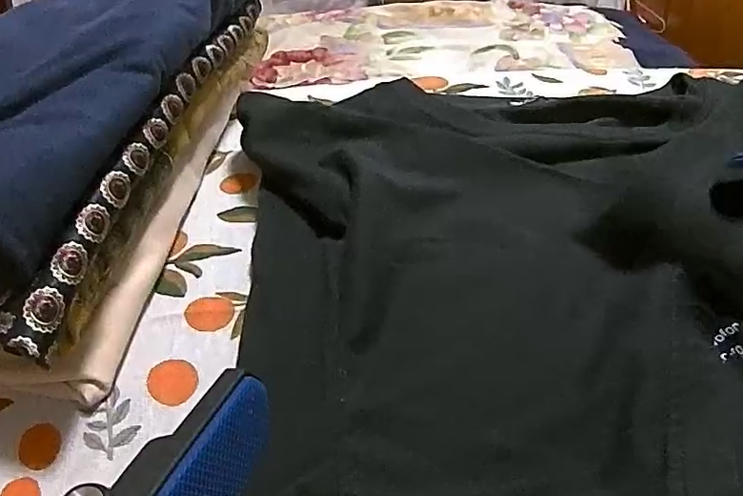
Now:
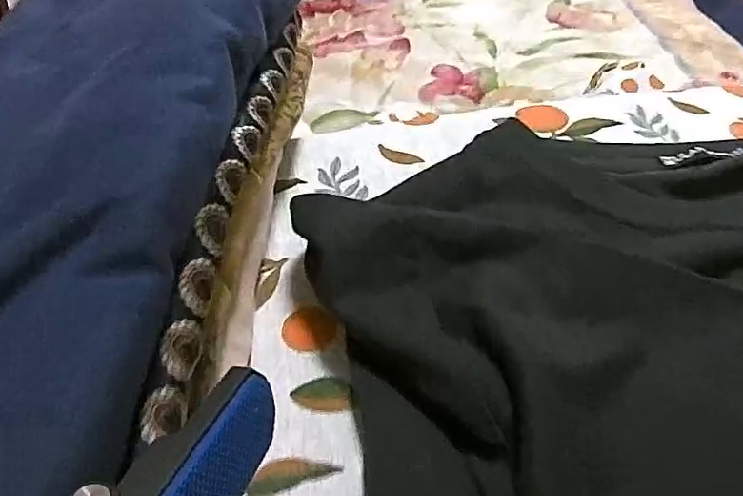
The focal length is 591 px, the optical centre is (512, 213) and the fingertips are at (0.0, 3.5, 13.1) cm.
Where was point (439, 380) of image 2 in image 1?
[310, 186]
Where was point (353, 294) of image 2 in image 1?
[264, 142]
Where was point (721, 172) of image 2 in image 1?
[553, 107]
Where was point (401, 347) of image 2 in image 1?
[289, 170]
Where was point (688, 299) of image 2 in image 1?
[501, 167]
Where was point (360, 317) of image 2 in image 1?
[266, 156]
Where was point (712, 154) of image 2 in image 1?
[553, 100]
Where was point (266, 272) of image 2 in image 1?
[215, 158]
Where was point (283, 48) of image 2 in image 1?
[245, 16]
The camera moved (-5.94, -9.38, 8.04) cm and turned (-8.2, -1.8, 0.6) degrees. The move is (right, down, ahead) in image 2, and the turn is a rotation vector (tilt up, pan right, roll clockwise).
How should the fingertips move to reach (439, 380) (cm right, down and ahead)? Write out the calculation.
Match in image 1: (310, 186)
Lens distortion: small
Without the rotation = (310, 186) rotated by (8.2, 1.8, -0.6) degrees = (327, 103)
Parallax in y = 103 - 380 = -277 px
Pixels from centre = 103 - 213 = -110 px
Depth = (focal length · move down - pixels from centre · move ahead) / parallax = (591 · (-9.38) - (-110) · 8.04) / (-277) = (-5543.58 - (-884.4)) / (-277) = -4659.18 / (-277) = 16.8 cm
Right of the camera ≈ -2.1 cm
Down from the camera ≈ 4.9 cm
Offset = (right, down, depth) - fingertips = (-2.1, 4.9, 16.8) - (0.0, 3.5, 13.1) = (-2.1, 1.4, 3.7) cm
Is that point where the fingertips would close? no
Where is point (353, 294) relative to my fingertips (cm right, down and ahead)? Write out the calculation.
Match in image 1: (264, 142)
Lens distortion: noticeable, but triangulation still works here
Without the rotation = (264, 142) rotated by (8.2, 1.8, -0.6) degrees = (278, 58)
Parallax in y = 58 - 294 = -236 px
Pixels from centre = 58 - 213 = -155 px
Depth = (focal length · move down - pixels from centre · move ahead) / parallax = (591 · (-9.38) - (-155) · 8.04) / (-236) = (-5543.58 - (-1246.2)) / (-236) = -4297.38 / (-236) = 18.2 cm
Right of the camera = (x - centre x) · depth / focal length = (353 - 512) · 18.2 / 591 = -4.9 cm
Down from the camera = (y - centre y) · depth / focal length = (294 - 213) · 18.2 / 591 = 2.5 cm
Offset = (right, down, depth) - fingertips = (-4.9, 2.5, 18.2) - (0.0, 3.5, 13.1) = (-4.9, -1.0, 5.1) cm
Is that point where the fingertips would close? no
